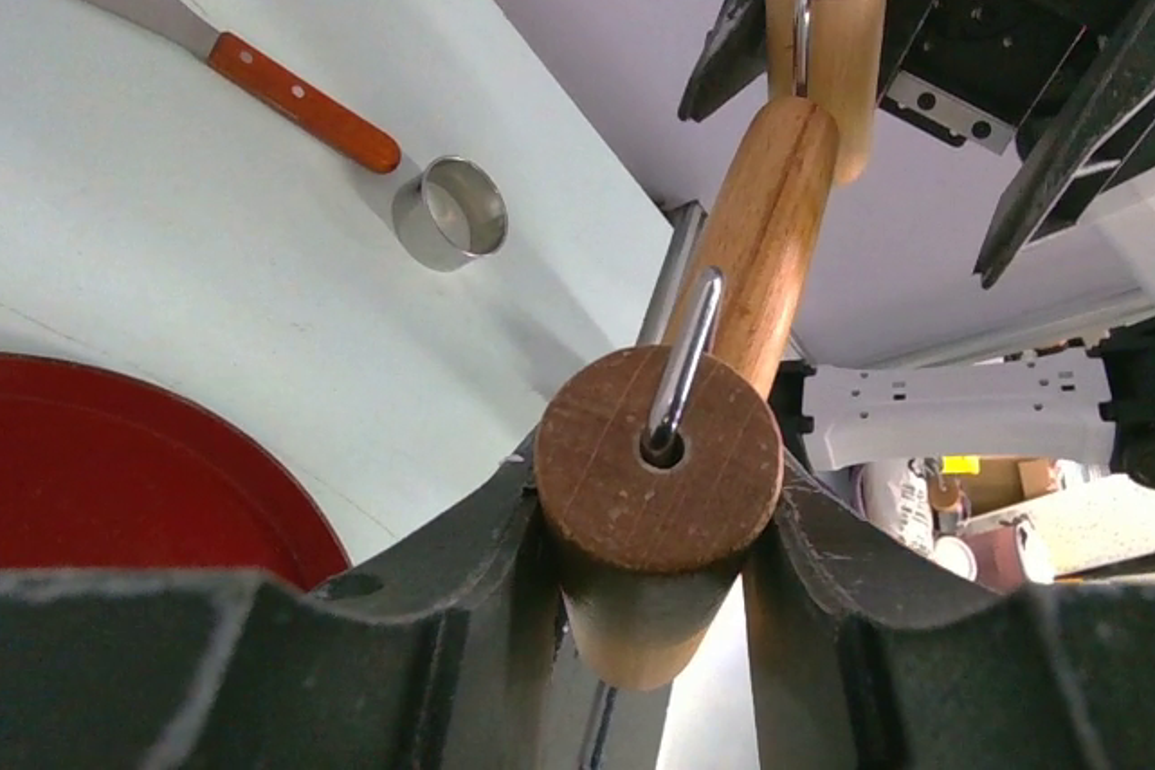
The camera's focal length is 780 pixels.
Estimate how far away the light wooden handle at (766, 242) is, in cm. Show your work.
True size ≈ 2.6 cm
Opposite edges: (705, 226), (811, 255)
Size in pixels = √((811 − 705)² + (255 − 226)²) = 110 px
Depth = focal length × true size / size in pixels = 780 × 2.6 / 110 = 18.4 cm
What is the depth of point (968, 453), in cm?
51.4
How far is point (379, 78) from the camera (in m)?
0.53
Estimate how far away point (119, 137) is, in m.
0.38
